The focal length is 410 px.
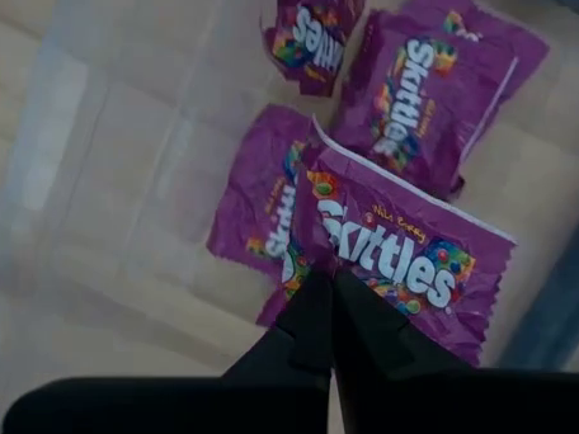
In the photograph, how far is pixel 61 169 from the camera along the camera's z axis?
224mm

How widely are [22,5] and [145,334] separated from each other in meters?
0.19

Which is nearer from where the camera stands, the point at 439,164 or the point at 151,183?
the point at 439,164

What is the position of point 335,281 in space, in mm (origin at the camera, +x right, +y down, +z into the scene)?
(11, 15, 97)

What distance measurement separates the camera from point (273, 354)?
0.06 metres

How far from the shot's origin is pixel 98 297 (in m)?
0.24

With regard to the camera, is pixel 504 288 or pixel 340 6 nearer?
pixel 340 6

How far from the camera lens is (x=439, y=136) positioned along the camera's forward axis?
0.20 metres

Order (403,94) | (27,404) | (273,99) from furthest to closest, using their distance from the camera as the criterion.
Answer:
(273,99)
(403,94)
(27,404)

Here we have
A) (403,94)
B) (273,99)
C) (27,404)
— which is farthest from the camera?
(273,99)

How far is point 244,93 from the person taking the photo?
0.713 ft

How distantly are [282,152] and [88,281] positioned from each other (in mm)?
135

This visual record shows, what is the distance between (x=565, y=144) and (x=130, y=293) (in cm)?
25.4

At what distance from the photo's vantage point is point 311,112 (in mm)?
217

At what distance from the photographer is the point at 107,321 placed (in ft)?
0.78

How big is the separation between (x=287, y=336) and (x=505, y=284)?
20.7cm

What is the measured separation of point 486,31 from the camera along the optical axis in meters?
0.20

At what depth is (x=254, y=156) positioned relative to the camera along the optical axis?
0.21 metres

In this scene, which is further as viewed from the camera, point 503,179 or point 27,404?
point 503,179

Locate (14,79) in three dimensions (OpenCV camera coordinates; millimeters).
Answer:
(-148, -74, 216)

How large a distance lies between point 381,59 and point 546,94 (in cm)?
9.8

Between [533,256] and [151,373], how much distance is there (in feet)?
0.76

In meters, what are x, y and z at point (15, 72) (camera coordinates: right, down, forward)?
(-0.147, -0.077, 0.215)
